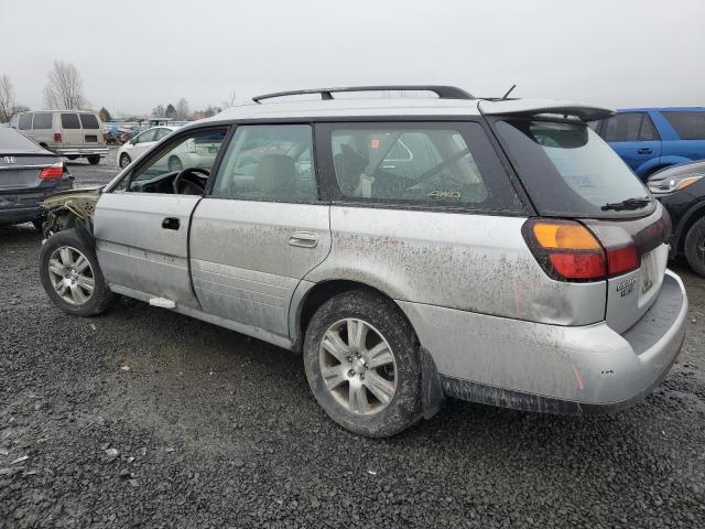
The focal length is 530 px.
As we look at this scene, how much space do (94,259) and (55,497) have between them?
229 cm

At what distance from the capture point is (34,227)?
828 cm

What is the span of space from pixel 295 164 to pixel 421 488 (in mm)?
1795

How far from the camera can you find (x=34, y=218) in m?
7.10

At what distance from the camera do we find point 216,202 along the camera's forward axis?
323cm

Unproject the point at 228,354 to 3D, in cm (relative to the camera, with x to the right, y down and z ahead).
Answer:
(-88, 64, 374)

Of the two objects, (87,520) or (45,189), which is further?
(45,189)

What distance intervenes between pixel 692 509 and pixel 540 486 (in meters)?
0.61

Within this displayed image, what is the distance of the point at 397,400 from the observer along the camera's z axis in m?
2.56

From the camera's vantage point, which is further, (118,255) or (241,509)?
(118,255)

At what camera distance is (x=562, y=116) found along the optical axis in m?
2.62

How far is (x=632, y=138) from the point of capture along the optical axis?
8.72 metres

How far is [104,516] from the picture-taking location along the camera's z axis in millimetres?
2184

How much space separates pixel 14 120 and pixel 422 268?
23.6 meters

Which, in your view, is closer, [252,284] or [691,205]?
[252,284]

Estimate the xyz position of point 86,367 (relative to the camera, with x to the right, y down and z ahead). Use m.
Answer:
(-1.76, 0.68, 3.49)

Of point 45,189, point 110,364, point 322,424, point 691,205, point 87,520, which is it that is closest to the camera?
point 87,520

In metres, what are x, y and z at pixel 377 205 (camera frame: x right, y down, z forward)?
(0.12, -0.29, 2.60)

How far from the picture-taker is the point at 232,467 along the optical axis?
2.50 m

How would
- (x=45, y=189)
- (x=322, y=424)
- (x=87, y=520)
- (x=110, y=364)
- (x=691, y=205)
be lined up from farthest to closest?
1. (x=45, y=189)
2. (x=691, y=205)
3. (x=110, y=364)
4. (x=322, y=424)
5. (x=87, y=520)

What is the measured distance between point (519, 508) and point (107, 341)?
10.1 ft

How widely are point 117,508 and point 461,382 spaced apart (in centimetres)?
157

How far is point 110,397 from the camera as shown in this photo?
3.12m
